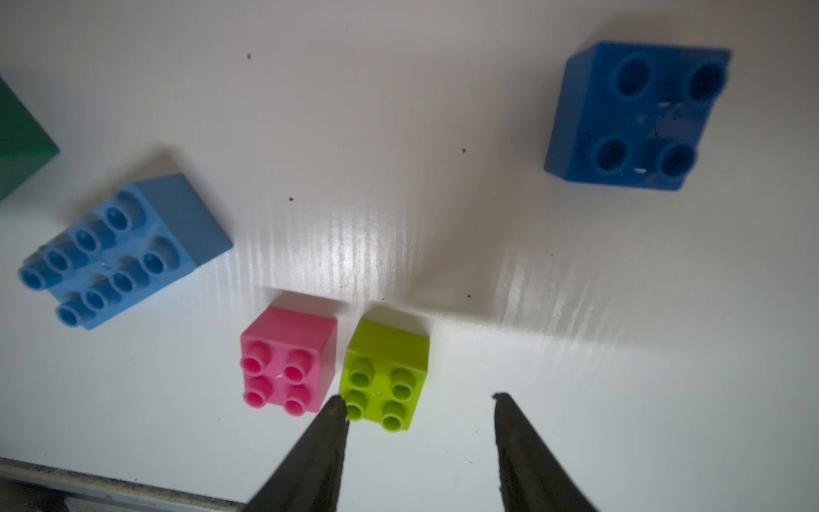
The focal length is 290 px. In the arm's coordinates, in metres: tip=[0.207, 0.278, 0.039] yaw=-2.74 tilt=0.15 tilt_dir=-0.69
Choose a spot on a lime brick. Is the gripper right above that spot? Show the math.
Lime brick: pixel (385, 376)
Spot straight below the gripper: (418, 377)
Error right in the picture ≈ -0.012 m
Error up in the picture ≈ -0.001 m
Picture right, in the arm's axes = (cos(yaw), sin(yaw)) = (cos(-2.74), sin(-2.74)) = (-0.920, -0.391)
Picture up, in the arm's axes = (-sin(yaw), cos(yaw)) = (0.391, -0.920)
Move = error right * picture right + error up * picture up = -0.012 * (-0.920, -0.391) + (-0.001) * (0.391, -0.920) = (0.011, 0.006) m
Goal = tip + move = (0.207, 0.278) + (0.011, 0.006) = (0.218, 0.284) m
Length of the move = sqrt(0.011^2 + 0.006^2) = 0.013 m
Lined up (within 0.02 m)? 0.013 < 0.02, so yes
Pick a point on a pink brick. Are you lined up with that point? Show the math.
Pink brick: pixel (288, 359)
Spot straight below the gripper: (418, 377)
Error right in the picture ≈ -0.052 m
Error up in the picture ≈ 0.004 m
Picture right, in the arm's axes = (cos(yaw), sin(yaw)) = (cos(-2.74), sin(-2.74)) = (-0.920, -0.391)
Picture up, in the arm's axes = (-sin(yaw), cos(yaw)) = (0.391, -0.920)
Move = error right * picture right + error up * picture up = -0.052 * (-0.920, -0.391) + 0.004 * (0.391, -0.920) = (0.049, 0.017) m
Goal = tip + move = (0.207, 0.278) + (0.049, 0.017) = (0.256, 0.295) m
Length of the move = sqrt(0.049^2 + 0.017^2) = 0.052 m
Lined up (within 0.02 m)? 0.052 >= 0.02, so no
